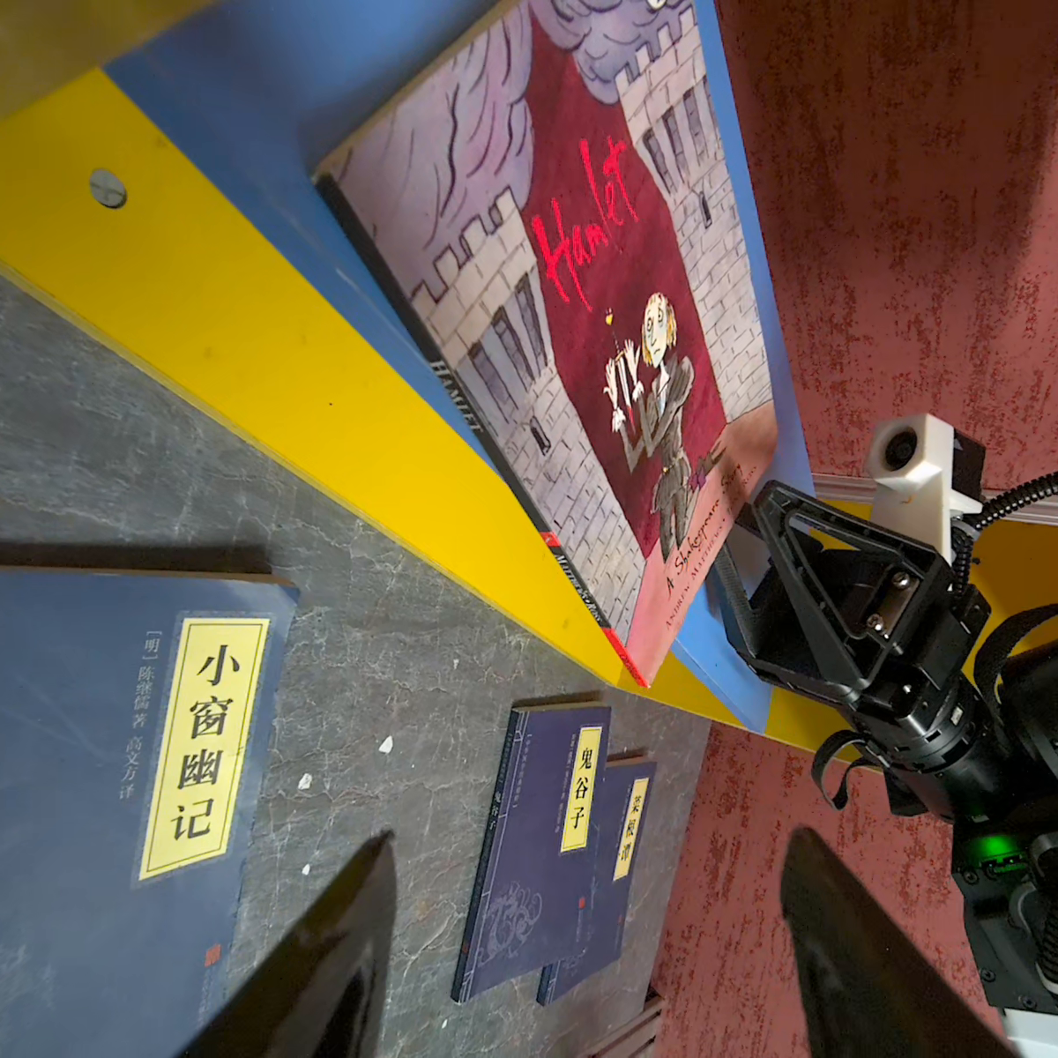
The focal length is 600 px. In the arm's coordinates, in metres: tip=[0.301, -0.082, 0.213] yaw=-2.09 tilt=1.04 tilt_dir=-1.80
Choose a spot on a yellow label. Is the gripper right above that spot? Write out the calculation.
Yellow label: pixel (219, 659)
Going straight down, the gripper lands at: (65, 624)
Error right in the picture: about 0.043 m
Error up in the picture: about -0.026 m
Picture right, in the arm's axes = (cos(yaw), sin(yaw)) = (cos(-2.09), sin(-2.09)) = (-0.496, -0.868)
Picture up, in the arm's axes = (-sin(yaw), cos(yaw)) = (0.868, -0.496)
Move = error right * picture right + error up * picture up = 0.043 * (-0.496, -0.868) + (-0.026) * (0.868, -0.496) = (-0.044, -0.024) m
Target = tip + move = (0.301, -0.082) + (-0.044, -0.024) = (0.257, -0.106) m
Length of the move = sqrt((-0.044)^2 + (-0.024)^2) = 0.050 m
Lined up (within 0.02 m)? 0.050 >= 0.02, so no
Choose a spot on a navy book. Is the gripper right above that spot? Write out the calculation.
Navy book: pixel (536, 850)
Going straight down, the gripper lands at: (65, 624)
Error right in the picture: about 0.250 m
Error up in the picture: about -0.254 m
Picture right, in the arm's axes = (cos(yaw), sin(yaw)) = (cos(-2.09), sin(-2.09)) = (-0.496, -0.868)
Picture up, in the arm's axes = (-sin(yaw), cos(yaw)) = (0.868, -0.496)
Move = error right * picture right + error up * picture up = 0.250 * (-0.496, -0.868) + (-0.254) * (0.868, -0.496) = (-0.344, -0.091) m
Target = tip + move = (0.301, -0.082) + (-0.344, -0.091) = (-0.043, -0.173) m
Length of the move = sqrt((-0.344)^2 + (-0.091)^2) = 0.356 m
Lined up (within 0.02 m)? 0.356 >= 0.02, so no
